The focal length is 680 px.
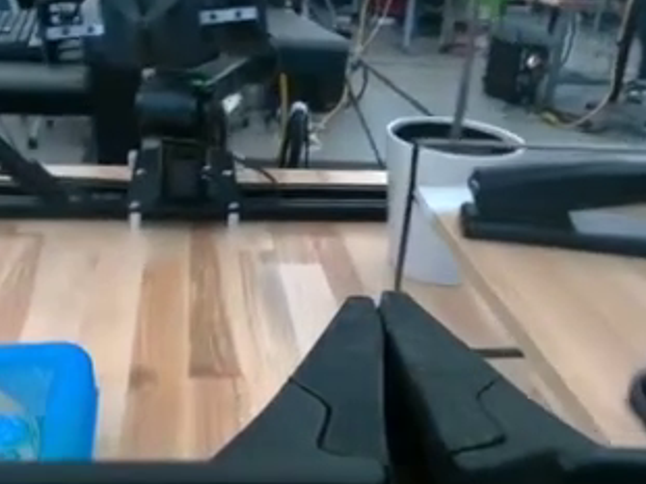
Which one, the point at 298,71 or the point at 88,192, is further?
the point at 298,71

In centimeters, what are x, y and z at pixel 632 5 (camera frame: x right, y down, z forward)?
(200.4, -153.8, 439.5)

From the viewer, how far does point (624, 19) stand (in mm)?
4425

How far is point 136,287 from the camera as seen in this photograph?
61.8cm

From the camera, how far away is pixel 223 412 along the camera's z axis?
47.4 centimetres

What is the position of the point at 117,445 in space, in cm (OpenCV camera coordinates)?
(-13.2, 13.0, 43.3)

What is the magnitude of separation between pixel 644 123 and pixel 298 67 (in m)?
4.042

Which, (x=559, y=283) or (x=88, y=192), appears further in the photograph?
(x=88, y=192)

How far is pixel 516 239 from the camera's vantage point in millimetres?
408

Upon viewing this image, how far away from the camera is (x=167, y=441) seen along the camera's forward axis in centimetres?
44.2

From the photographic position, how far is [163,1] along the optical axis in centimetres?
52.5

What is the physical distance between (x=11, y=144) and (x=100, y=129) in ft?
1.283

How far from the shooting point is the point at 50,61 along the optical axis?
117.2 cm

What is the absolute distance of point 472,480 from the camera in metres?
0.061

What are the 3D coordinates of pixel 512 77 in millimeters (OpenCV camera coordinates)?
(1331, -1162, 4801)

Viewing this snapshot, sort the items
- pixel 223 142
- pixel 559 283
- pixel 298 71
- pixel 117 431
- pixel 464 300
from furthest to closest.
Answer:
pixel 298 71
pixel 223 142
pixel 464 300
pixel 117 431
pixel 559 283

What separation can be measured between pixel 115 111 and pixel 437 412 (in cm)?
111.6

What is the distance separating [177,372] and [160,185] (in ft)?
0.980

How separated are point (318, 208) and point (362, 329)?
721 millimetres

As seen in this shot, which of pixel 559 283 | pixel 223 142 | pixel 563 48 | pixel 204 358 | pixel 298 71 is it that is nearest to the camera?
pixel 559 283

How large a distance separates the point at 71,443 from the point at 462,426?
0.352 meters

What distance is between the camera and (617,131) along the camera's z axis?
4381 millimetres
